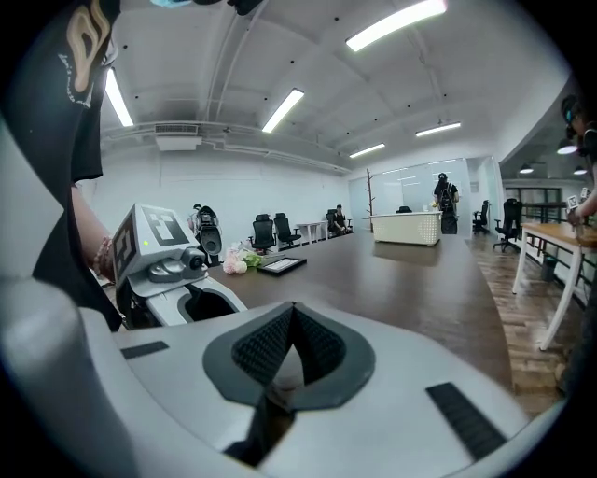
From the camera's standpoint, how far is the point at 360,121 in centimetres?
334.9

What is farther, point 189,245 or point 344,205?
point 344,205

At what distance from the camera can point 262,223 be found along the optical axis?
3449 mm

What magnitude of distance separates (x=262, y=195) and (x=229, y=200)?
0.914 meters

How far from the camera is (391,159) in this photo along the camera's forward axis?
4064 mm

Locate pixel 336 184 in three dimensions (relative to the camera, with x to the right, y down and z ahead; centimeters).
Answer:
(159.1, -206.3, 540.1)

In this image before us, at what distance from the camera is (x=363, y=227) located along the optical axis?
513.6 cm

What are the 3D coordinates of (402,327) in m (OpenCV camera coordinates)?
(0.154, 0.134, 0.155)

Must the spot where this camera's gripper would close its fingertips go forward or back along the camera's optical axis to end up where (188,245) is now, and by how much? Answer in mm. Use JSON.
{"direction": "forward", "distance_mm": 40}

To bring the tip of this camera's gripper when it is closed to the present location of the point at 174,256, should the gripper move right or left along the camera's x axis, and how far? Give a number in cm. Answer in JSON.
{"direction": "left", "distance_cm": 12.7}

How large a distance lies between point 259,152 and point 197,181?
177.5 cm

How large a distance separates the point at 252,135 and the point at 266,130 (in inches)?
47.28

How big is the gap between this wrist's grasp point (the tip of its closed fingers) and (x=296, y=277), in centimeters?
29.8

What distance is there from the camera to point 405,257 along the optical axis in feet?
1.398

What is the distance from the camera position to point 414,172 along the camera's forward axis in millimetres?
3506

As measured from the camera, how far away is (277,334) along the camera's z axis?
83mm

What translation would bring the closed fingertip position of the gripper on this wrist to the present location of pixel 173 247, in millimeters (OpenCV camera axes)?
(-123, -40, 14)

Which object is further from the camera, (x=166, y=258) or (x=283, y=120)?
(x=283, y=120)

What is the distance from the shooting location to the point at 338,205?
15.081 feet

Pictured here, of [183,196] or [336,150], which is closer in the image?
[183,196]

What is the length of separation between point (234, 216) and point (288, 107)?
269.5 centimetres

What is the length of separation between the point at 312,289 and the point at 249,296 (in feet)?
0.490

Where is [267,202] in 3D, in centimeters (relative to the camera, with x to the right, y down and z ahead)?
(-84.8, -95.1, 391.9)

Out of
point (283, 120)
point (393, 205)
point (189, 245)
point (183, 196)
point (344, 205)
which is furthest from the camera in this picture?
point (344, 205)

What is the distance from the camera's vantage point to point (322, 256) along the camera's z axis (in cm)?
58.4

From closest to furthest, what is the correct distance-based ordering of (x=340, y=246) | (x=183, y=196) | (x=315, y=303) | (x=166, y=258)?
(x=166, y=258), (x=315, y=303), (x=340, y=246), (x=183, y=196)

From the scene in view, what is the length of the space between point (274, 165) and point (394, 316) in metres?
4.560
